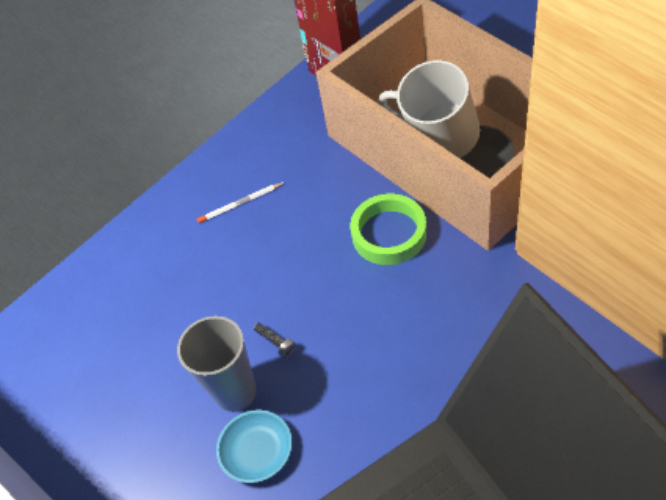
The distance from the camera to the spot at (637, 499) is 0.697 metres.
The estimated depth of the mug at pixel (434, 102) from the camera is 1.102 metres.
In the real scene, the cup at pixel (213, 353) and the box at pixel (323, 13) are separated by 0.487 metres, point to point.
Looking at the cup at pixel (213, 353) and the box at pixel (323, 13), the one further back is the box.
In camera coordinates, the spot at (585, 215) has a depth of 0.848 metres.
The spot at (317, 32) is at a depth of 1.153 metres.
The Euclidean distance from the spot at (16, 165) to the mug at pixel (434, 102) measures 1.413 metres.
